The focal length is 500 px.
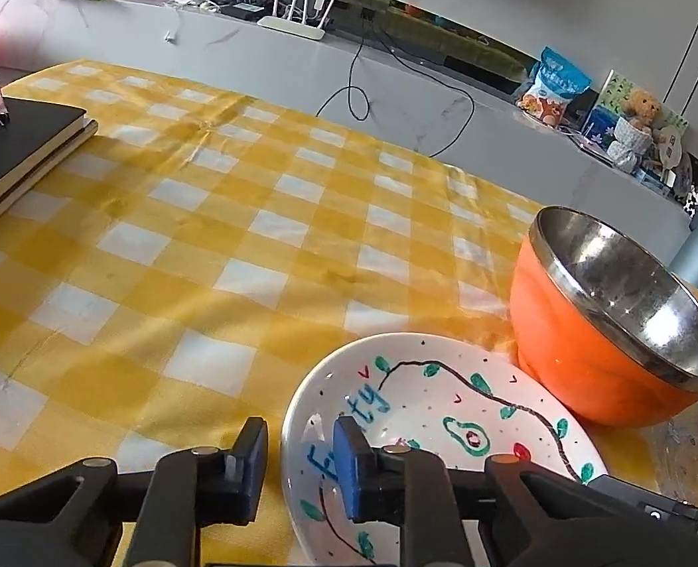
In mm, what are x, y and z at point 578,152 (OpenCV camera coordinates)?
(698, -399, 1347)

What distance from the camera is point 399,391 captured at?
0.627 feet

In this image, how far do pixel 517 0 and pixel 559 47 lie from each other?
7.99 inches

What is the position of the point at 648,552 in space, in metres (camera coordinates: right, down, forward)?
(0.047, 0.040, 0.057)

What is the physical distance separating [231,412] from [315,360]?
4.5 centimetres

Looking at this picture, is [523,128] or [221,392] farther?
[523,128]

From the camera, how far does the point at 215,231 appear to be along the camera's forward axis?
244 millimetres

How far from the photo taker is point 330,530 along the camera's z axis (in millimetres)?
132

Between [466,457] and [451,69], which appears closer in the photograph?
[466,457]

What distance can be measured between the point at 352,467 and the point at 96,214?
0.621 ft

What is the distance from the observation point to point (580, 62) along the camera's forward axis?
1.400 m

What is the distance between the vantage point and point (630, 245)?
0.251m

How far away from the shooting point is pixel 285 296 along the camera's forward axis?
0.726 feet

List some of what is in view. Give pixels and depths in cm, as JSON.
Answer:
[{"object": "orange bowl", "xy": [610, 326], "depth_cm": 16.9}, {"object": "checked tablecloth", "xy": [192, 281], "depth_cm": 20.8}, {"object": "painted plate", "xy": [438, 420], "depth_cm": 18.6}]

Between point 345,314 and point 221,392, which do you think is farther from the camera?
point 345,314

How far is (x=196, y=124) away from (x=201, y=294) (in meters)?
0.191

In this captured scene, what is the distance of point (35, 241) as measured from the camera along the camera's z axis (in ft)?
0.633

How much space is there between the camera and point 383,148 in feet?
1.373
